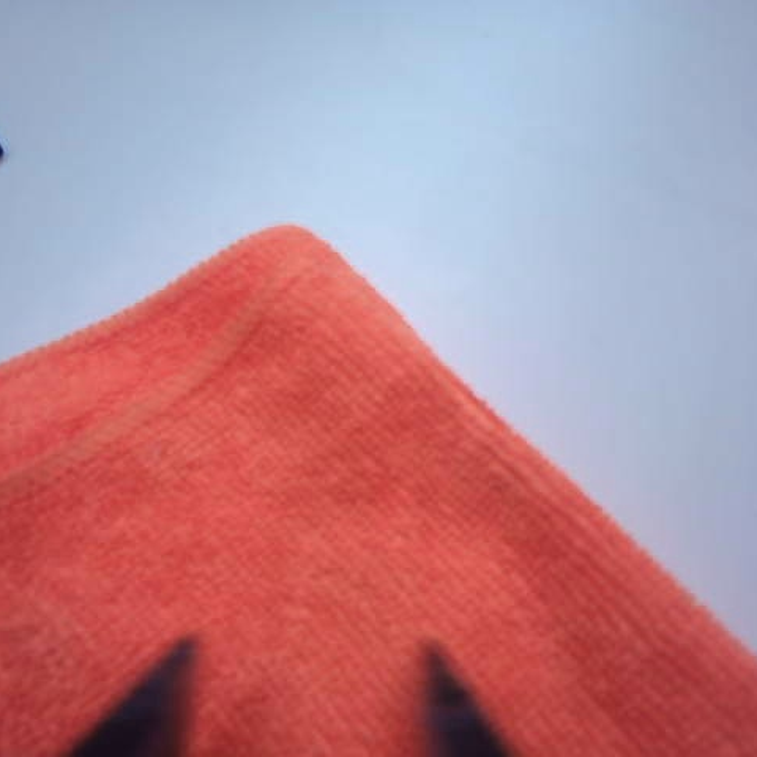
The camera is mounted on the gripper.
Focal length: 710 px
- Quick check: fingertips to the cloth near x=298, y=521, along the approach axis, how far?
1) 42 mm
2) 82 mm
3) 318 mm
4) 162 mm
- 1)
